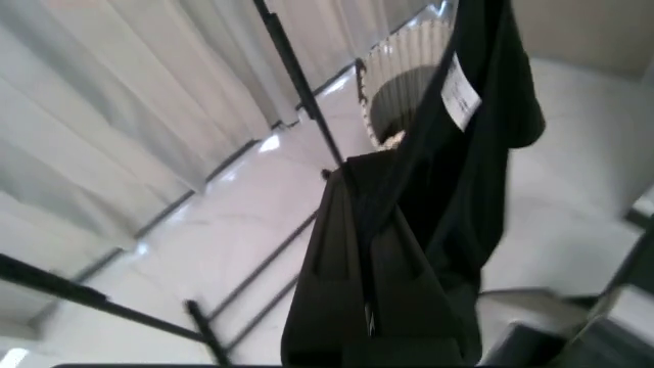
| the surface at (557,126) camera distance (centimeters) | 116 |
| the surface at (592,103) to the surface at (56,180) dist (centimeters) | 194 |
| range to the surface at (603,61) (centimeters) | 121 |
| far object the surface at (222,187) vs the surface at (56,180) | surface at (222,187) |
| camera-nearest of the surface at (126,60) and the surface at (128,214) | surface at (126,60) |
| depth to the surface at (592,103) (centimeters) | 117 |
| line length the surface at (128,214) to the surface at (222,187) (centimeters) | 41 |
